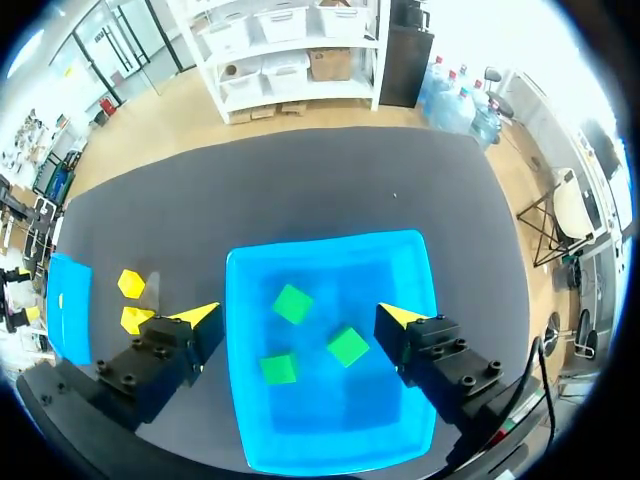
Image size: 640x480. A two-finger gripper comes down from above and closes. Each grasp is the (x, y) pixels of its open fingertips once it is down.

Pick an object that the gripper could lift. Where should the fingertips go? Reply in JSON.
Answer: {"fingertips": [[326, 357], [364, 325]]}

